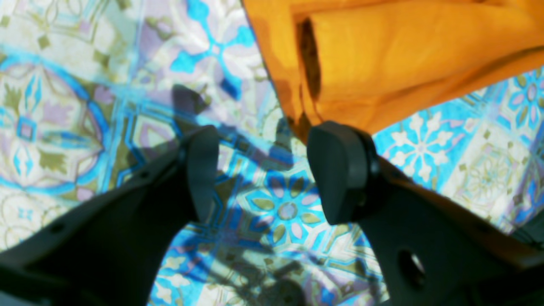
[request] In this picture, how far from the camera is pixel (232, 117) (cm)? Answer in JSON.
[reply] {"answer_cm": 16.0}
[request] Tell me which of pixel (75, 120) and pixel (531, 211) is more distant from the lens. Answer in JSON.
[reply] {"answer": "pixel (531, 211)"}
[request] What's the camera depth reading for pixel (262, 174) (cm)? Answer in JSON.
[reply] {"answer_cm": 17.7}
[request] How far off is pixel (40, 41) from whoever took this picture (cm)? Answer in JSON.
[reply] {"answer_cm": 12.8}
[request] What's the z-distance of pixel (143, 65) from the camera (cm)? Answer in JSON.
[reply] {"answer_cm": 14.1}
[request] What distance separates pixel (122, 83) from the camera (cm)? Answer in JSON.
[reply] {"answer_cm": 14.2}
